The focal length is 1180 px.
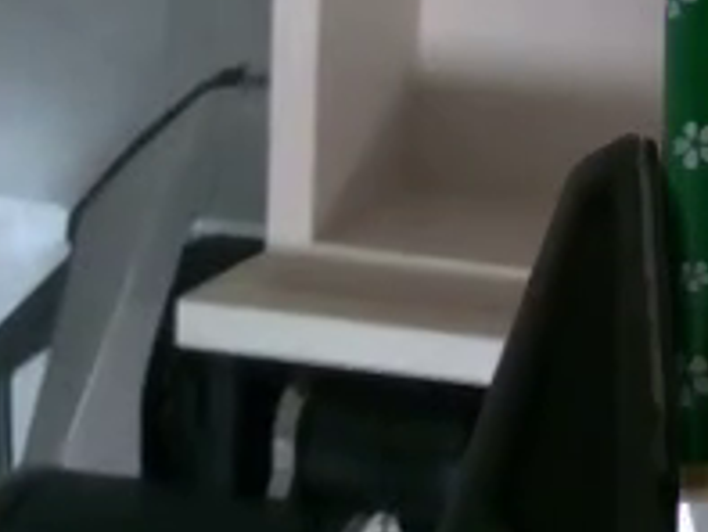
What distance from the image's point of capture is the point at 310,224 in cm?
47.1

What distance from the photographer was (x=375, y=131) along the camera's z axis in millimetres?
533

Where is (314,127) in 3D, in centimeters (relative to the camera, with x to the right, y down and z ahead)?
(-1.3, -5.3, 46.2)

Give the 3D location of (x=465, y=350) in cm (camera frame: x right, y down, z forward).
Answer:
(3.9, 2.9, 40.5)

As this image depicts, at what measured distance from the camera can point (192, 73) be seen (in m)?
1.032

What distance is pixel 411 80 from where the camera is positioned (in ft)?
1.872

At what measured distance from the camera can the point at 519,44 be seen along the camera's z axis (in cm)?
56.4

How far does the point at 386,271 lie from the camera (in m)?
0.457

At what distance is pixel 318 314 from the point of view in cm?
43.2

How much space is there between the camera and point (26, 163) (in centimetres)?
112.2

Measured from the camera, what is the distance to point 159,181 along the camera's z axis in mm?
848

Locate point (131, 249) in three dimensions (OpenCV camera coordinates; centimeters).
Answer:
(-14.0, -1.2, 82.7)
